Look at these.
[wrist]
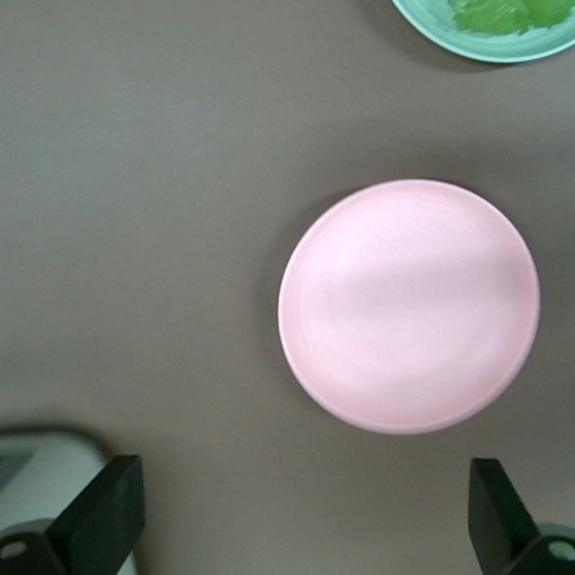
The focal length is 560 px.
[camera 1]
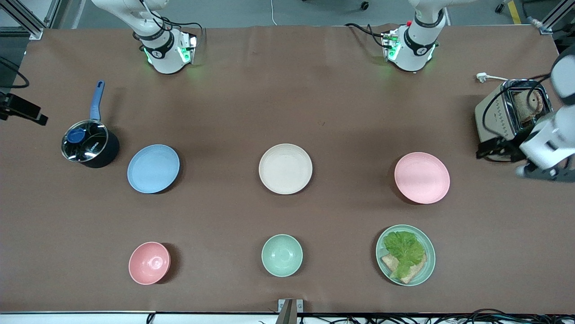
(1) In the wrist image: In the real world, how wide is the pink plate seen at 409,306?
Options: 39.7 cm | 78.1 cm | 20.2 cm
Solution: 20.2 cm
